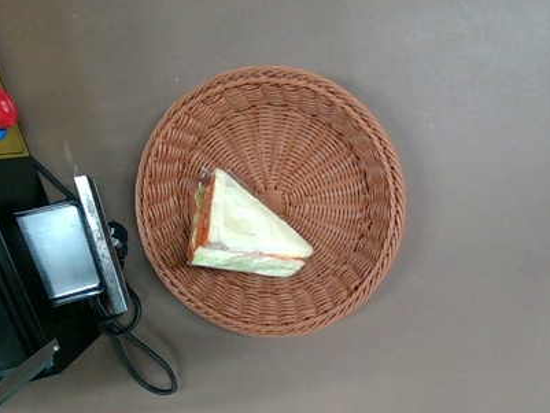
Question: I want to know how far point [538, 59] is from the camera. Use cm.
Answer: around 58.3 cm

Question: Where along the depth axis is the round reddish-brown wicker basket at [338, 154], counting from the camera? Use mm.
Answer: around 600 mm

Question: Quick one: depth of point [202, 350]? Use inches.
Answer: around 26.3 in

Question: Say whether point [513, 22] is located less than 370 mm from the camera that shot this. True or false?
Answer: false

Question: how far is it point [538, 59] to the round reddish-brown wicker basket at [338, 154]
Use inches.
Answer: around 9.6 in

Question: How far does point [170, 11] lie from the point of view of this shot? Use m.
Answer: around 0.611 m

